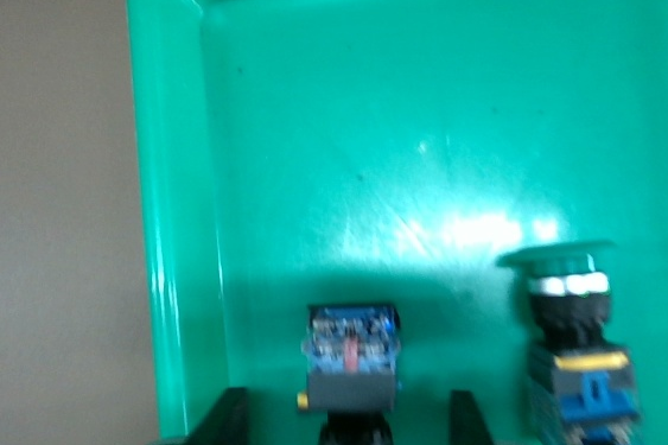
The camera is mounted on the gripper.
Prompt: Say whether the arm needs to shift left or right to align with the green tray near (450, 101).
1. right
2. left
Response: 1

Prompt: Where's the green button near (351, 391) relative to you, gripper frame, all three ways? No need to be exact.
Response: 0 cm left, then 0 cm up, then 1 cm forward.

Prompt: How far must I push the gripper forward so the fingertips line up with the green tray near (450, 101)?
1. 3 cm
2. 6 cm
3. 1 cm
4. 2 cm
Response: 2

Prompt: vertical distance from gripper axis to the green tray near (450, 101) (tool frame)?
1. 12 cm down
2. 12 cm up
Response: 2

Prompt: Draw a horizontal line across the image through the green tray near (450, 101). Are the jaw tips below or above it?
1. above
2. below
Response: 2

